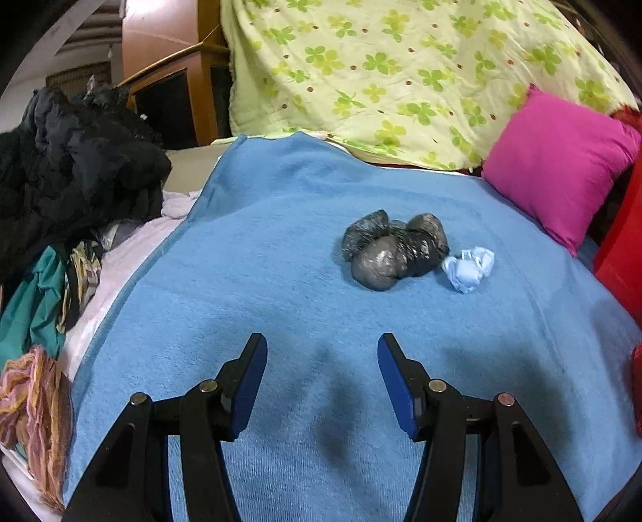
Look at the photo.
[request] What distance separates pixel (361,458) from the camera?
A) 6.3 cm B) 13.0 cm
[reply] B
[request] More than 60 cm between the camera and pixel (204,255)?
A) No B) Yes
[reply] A
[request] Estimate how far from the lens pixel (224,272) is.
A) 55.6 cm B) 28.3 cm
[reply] B
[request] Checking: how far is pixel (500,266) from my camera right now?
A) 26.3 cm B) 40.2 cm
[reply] A
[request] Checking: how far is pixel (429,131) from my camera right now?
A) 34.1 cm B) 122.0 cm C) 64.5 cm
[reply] C
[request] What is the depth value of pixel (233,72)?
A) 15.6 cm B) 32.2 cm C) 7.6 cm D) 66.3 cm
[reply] D
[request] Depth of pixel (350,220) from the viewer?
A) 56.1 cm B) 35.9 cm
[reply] B
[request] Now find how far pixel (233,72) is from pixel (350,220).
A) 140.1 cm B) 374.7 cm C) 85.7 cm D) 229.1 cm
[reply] C
